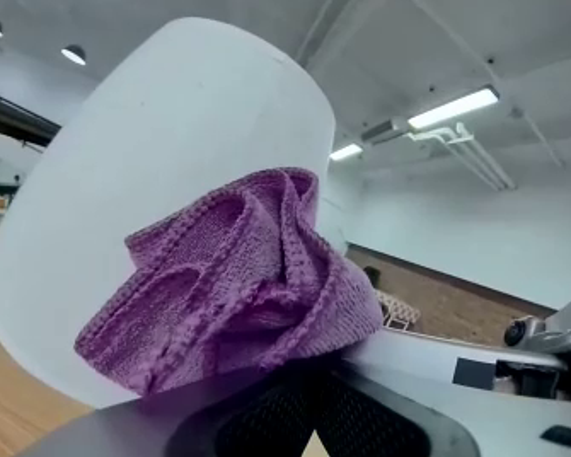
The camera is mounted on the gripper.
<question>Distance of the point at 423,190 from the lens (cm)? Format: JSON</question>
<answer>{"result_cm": 442.4}</answer>
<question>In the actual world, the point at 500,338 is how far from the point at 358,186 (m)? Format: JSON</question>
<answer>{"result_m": 4.757}</answer>
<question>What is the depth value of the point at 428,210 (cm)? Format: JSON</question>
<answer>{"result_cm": 413.6}</answer>
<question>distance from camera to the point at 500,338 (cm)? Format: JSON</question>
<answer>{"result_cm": 228.6}</answer>
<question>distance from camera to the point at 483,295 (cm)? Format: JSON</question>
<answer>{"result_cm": 270.5}</answer>
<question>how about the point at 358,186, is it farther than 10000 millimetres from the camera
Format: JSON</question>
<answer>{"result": false}</answer>
